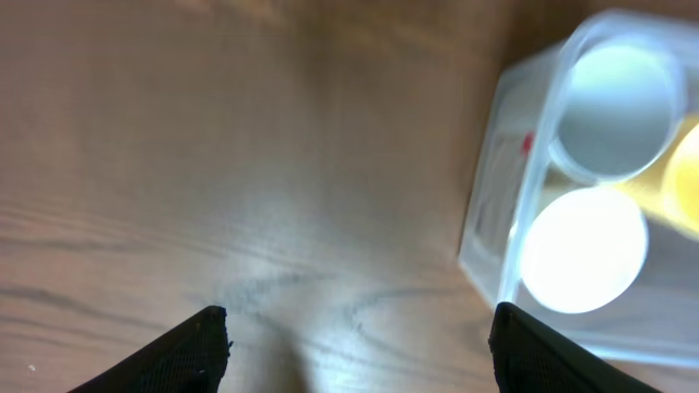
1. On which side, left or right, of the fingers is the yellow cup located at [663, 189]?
In the photo, the yellow cup located at [663, 189] is found to the right of the gripper.
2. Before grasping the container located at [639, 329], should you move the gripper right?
Yes.
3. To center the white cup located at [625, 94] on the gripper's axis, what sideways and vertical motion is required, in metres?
To line the gripper up with the white cup located at [625, 94] in its own frame, it should move 0.175 metres to the right and 0.033 metres up.
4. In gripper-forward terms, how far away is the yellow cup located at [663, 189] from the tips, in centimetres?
Along where the gripper points, the separation between its tips and the yellow cup located at [663, 189] is 12.6 centimetres.
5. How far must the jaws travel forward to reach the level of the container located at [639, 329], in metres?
Along the tool axis, the container located at [639, 329] sits beyond the tool tip by 0.174 metres.
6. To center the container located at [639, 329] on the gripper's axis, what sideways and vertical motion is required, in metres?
To center the container located at [639, 329] on the tool axis, the gripper moves 0.273 metres to the right and 0.186 metres down.
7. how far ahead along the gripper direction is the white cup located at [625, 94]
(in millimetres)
In the gripper's forward direction, the gap from the tips to the white cup located at [625, 94] measures 161 millimetres.
